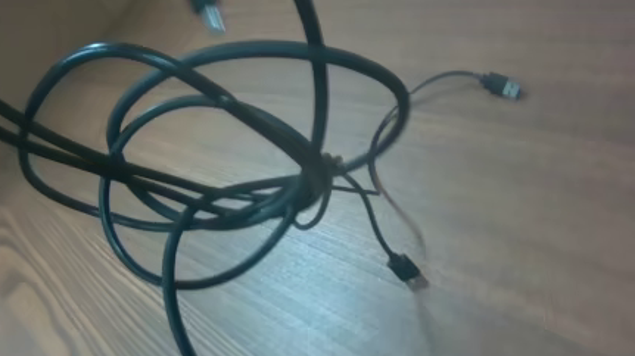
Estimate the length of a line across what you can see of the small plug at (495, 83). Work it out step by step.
True span ≈ 3.7 cm
Edges: (479, 79), (520, 90)
Span in pixels = √((520 - 479)² + (90 - 79)²) = 42 px
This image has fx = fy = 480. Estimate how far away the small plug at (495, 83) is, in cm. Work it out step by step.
Distance from the camera = focal length · true span / span in pixels = 480 · 3.7 / 42 = 42.3 cm
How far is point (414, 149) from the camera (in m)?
0.442
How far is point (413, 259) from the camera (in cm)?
38.9
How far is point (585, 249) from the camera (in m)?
0.327
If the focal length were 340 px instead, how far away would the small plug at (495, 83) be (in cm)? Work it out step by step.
Distance from the camera = focal length · true span / span in pixels = 340 · 3.7 / 42 = 30.0 cm
